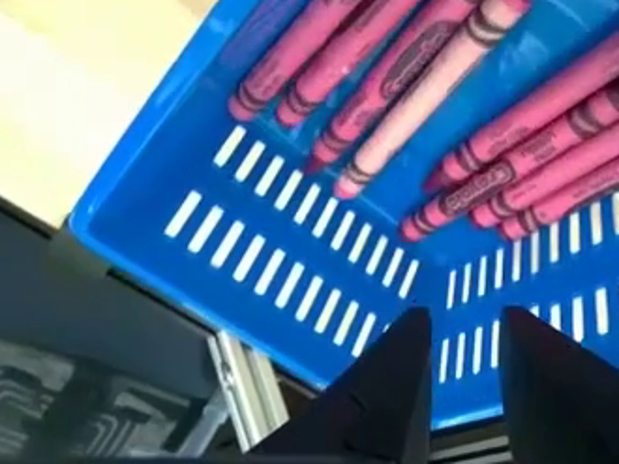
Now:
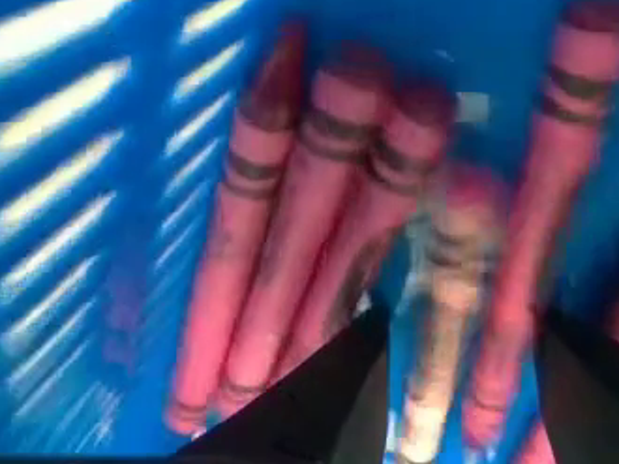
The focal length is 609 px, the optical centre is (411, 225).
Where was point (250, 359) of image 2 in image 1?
[319, 81]
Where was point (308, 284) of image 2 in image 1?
[383, 40]
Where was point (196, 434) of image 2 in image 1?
[243, 127]
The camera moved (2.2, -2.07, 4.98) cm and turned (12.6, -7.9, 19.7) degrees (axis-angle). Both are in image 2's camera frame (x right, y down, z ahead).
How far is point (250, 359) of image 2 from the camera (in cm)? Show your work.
Same point in image 1: (319, 81)
Lens distortion: small
Corrected for the turn = (319, 81) rotated by (-12.6, 7.9, -19.7) degrees = (384, 240)
Disparity in x = 384 − 250 = 134 px
Pixels from centre = 384 − 411 = -27 px
Depth = (focal length × move right − pixels from centre × move ahead) ÷ disparity = (609 × 2.2 − (-27) × 4.98) ÷ 134 = (1339.8 − (-134.46)) ÷ 134 = 1474.26 ÷ 134 = 11.0 cm
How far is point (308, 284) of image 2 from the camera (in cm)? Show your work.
Same point in image 1: (383, 40)
Lens distortion: small
Corrected for the turn = (383, 40) rotated by (-12.6, 7.9, -19.7) degrees = (429, 182)
Disparity in x = 429 − 308 = 121 px
Pixels from centre = 429 − 411 = 18 px
Depth = (focal length × move right − pixels from centre × move ahead) ÷ disparity = (609 × 2.2 − 18 × 4.98) ÷ 121 = (1339.8 − 89.64) ÷ 121 = 1250.16 ÷ 121 = 10.3 cm
